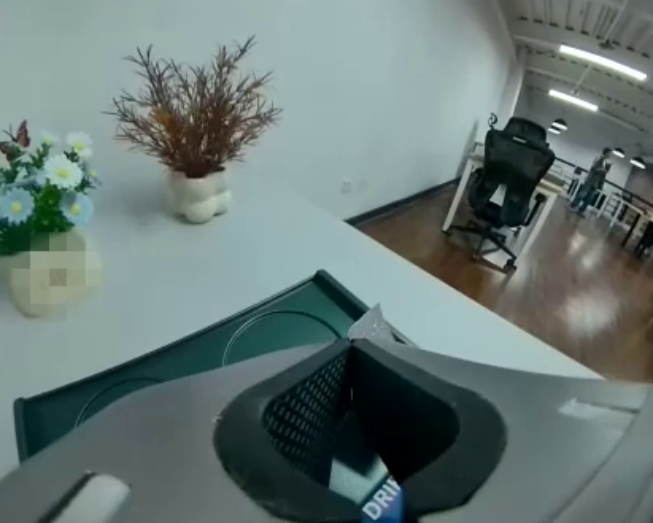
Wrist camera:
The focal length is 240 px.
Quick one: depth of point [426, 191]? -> 2493 mm
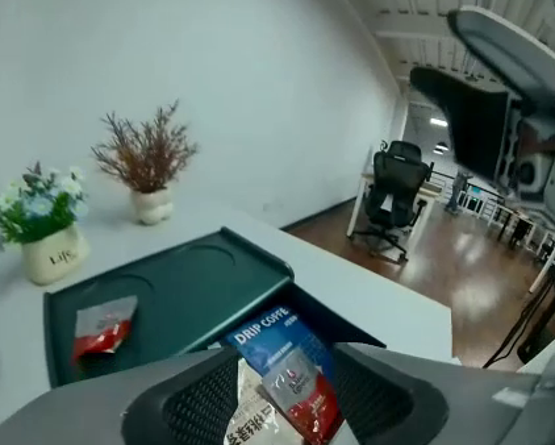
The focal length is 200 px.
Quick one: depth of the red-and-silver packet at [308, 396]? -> 125 mm
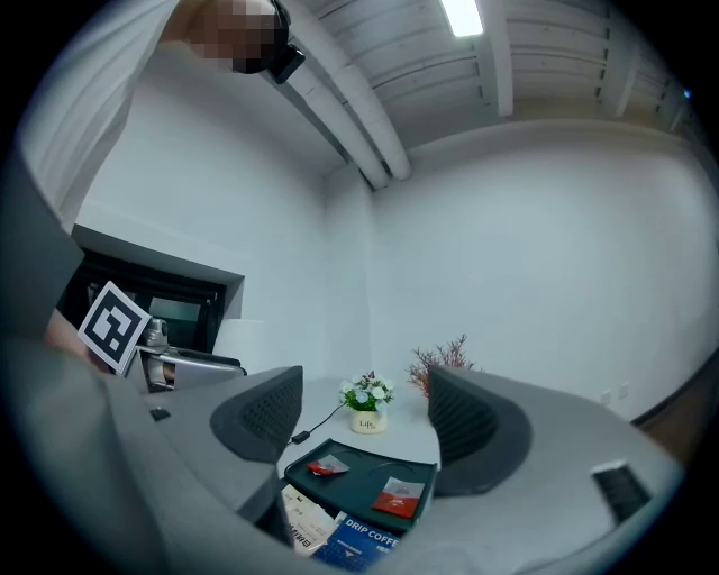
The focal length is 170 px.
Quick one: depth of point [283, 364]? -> 824 mm
